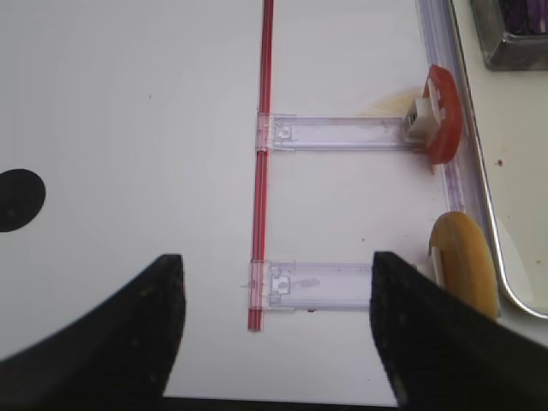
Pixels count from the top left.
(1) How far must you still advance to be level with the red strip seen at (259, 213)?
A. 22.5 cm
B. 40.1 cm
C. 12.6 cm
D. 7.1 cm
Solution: A
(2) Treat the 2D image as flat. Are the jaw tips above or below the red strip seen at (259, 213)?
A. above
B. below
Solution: B
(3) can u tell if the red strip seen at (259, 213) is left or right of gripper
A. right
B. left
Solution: B
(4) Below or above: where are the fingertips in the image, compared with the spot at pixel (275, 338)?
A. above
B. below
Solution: A
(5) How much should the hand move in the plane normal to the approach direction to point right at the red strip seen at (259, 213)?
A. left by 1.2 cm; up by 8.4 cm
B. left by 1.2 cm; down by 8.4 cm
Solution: B
